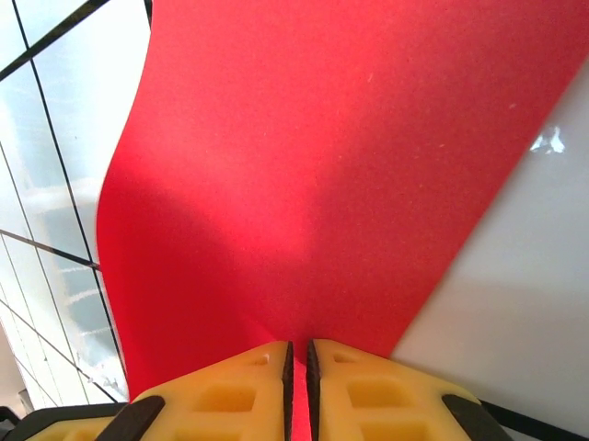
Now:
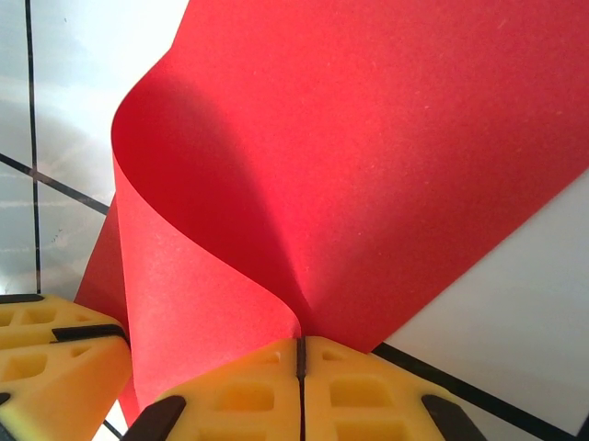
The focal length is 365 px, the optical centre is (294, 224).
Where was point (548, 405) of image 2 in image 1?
[552, 408]
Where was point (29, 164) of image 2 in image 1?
[87, 258]
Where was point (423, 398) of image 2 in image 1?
on the gripper
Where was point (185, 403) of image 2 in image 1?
on the gripper
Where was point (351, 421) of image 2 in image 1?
on the gripper
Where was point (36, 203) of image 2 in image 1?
[99, 288]
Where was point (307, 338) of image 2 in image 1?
on the gripper
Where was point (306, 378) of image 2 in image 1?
on the gripper
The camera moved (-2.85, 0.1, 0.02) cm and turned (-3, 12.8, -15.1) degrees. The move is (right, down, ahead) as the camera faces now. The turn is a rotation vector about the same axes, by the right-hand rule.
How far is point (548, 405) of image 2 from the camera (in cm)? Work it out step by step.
In image 1: (552, 408)
Lens distortion: small
With the camera's turn undone = (552, 408) rotated by (3, -12.8, 15.1) degrees = (396, 410)
Disparity in x = 396 − 548 = -152 px
Pixels from centre = 396 − 294 = 102 px
Depth = (focal length × move right − pixels from centre × move ahead) / disparity = (365 × (-2.85) − 102 × 0.02) / (-152) = (-1040.25 − 2.04) / (-152) = -1042.29 / (-152) = 6.9 cm
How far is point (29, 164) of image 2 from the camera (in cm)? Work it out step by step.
In image 1: (87, 258)
Lens distortion: small
With the camera's turn undone = (87, 258) rotated by (3, -12.8, 15.1) degrees = (-38, 166)
Disparity in x = -38 − 29 = -67 px
Pixels from centre = -38 − 294 = -332 px
Depth = (focal length × move right − pixels from centre × move ahead) / disparity = (365 × (-2.85) − (-332) × 0.02) / (-67) = (-1040.25 − (-6.64)) / (-67) = -1033.61 / (-67) = 15.4 cm
